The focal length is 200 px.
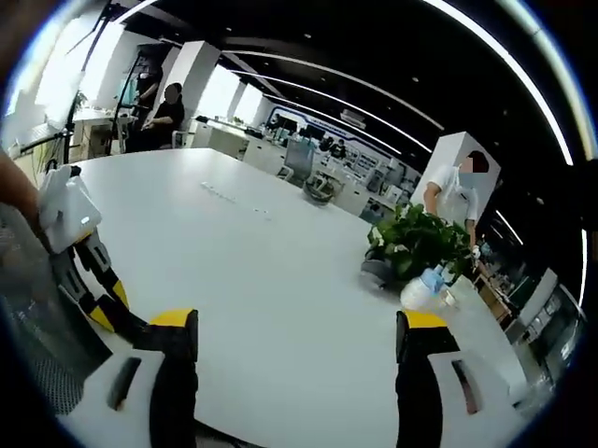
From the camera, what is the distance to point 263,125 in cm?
487.2

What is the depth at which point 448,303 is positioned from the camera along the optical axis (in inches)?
12.81

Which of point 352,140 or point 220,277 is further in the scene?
point 352,140

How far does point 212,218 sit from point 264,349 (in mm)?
368

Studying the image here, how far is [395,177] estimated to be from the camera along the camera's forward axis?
4710mm

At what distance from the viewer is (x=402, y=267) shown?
49.0 cm

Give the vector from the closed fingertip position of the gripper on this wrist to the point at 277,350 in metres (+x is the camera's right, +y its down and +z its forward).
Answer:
(-0.041, 0.135, 0.125)

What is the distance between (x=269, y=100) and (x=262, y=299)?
19.521 feet

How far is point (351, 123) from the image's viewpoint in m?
4.511

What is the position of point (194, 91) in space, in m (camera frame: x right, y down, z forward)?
(-2.100, -2.711, 2.946)

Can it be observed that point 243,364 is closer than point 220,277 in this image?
Yes

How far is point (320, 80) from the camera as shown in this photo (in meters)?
3.152

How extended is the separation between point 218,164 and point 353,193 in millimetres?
1941

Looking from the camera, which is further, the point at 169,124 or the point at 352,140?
the point at 352,140

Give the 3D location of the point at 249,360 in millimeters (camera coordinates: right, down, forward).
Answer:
(-67, 189, 219)

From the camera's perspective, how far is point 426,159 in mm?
4303

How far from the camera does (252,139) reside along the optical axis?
2.609 metres

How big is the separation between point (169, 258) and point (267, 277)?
0.204m

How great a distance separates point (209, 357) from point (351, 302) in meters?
0.333

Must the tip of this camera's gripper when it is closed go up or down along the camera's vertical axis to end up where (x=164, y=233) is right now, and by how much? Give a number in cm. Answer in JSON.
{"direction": "up", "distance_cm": 3.5}

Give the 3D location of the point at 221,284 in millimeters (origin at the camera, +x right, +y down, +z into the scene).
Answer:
(-137, 108, 326)

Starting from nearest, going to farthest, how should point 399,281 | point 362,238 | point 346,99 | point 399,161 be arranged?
point 399,281, point 362,238, point 346,99, point 399,161

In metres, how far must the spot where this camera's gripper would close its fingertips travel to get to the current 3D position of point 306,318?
0.239

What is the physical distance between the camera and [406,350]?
6.7 centimetres

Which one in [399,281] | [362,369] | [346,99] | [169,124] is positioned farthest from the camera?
[346,99]

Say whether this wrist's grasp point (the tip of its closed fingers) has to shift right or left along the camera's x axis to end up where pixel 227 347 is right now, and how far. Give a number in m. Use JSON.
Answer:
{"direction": "left", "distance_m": 0.109}

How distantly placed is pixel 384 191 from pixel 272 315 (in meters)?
3.148
